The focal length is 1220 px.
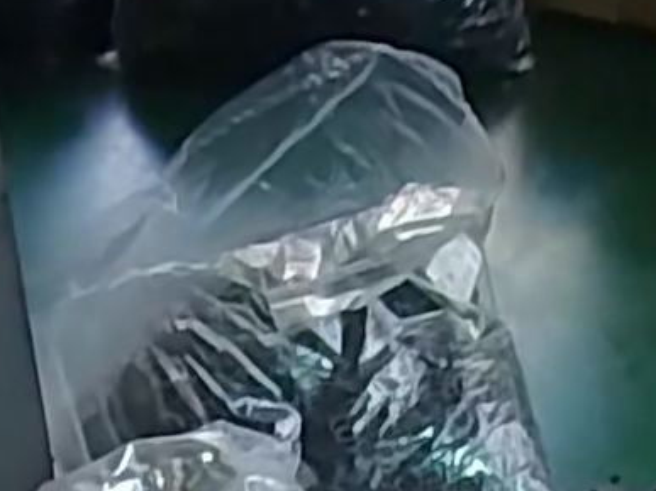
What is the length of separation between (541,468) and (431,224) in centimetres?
12.0

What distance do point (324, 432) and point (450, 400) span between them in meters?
0.05

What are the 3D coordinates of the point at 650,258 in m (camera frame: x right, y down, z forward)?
(0.177, 0.007, 0.678)

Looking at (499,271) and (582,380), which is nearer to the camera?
(582,380)

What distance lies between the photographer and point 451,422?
486 millimetres

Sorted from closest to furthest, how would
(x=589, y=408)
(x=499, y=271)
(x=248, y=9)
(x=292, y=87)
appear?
(x=292, y=87)
(x=589, y=408)
(x=499, y=271)
(x=248, y=9)

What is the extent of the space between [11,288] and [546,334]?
0.27m

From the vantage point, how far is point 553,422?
0.56 m

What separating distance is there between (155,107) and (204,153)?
18.24 inches

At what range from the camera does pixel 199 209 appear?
455 mm

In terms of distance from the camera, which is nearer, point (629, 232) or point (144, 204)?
point (144, 204)

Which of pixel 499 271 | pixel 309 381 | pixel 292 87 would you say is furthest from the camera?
pixel 499 271

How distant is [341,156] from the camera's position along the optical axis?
0.48 m

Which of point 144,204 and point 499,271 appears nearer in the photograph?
point 144,204

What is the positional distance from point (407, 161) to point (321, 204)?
39 mm

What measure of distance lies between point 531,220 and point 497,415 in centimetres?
24.8

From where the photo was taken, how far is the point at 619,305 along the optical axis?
63.0 centimetres

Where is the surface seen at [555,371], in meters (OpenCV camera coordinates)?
(0.109, 0.061, 0.590)

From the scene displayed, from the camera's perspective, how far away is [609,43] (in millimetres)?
914

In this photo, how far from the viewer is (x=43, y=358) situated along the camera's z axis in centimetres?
45.1

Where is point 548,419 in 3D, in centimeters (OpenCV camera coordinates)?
(10.0, 7.9, 55.8)

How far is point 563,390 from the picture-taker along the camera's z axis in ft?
1.90

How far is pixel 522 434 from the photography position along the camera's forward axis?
19.54 inches
